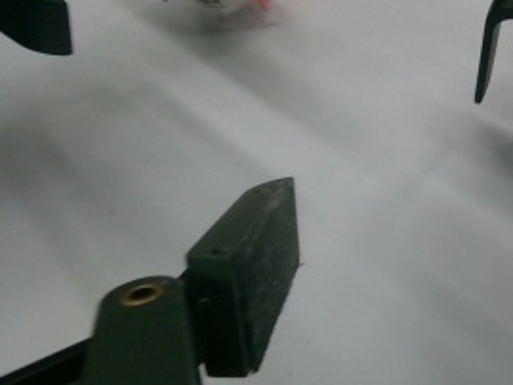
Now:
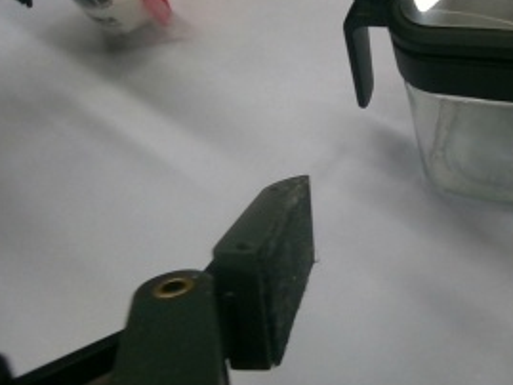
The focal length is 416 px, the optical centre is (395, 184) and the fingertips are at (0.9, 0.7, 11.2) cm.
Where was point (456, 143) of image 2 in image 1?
out of view
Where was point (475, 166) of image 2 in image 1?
out of view
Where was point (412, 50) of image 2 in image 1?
out of view
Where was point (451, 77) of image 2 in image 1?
out of view
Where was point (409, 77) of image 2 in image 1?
out of view
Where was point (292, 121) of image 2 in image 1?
[395, 112]
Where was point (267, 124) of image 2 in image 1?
[368, 114]
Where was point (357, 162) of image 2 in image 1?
[464, 159]
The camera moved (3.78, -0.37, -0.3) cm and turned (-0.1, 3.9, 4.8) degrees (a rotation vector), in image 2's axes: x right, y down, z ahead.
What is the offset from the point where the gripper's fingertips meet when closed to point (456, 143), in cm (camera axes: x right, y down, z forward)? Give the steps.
Match in image 1: out of view, so can't triangulate
Estimated depth: about 16.1 cm
Right of the camera = (x - centre x) * depth / focal length = (456 - 395) * 16.1 / 416 = 2.4 cm
Down from the camera = (y - centre y) * depth / focal length = (143 - 184) * 16.1 / 416 = -1.6 cm
Offset = (right, down, depth) - fingertips = (2.4, -1.6, 16.1) - (0.9, 0.7, 11.2) = (1.5, -2.3, 4.9) cm
Between the fingers? no
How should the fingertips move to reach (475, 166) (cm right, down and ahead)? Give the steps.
Match in image 1: out of view, so can't triangulate
Estimated depth: about 16.7 cm
Right of the camera = (x - centre x) * depth / focal length = (475 - 395) * 16.7 / 416 = 3.2 cm
Down from the camera = (y - centre y) * depth / focal length = (166 - 184) * 16.7 / 416 = -0.7 cm
Offset = (right, down, depth) - fingertips = (3.2, -0.7, 16.7) - (0.9, 0.7, 11.2) = (2.3, -1.4, 5.5) cm
Between the fingers? no
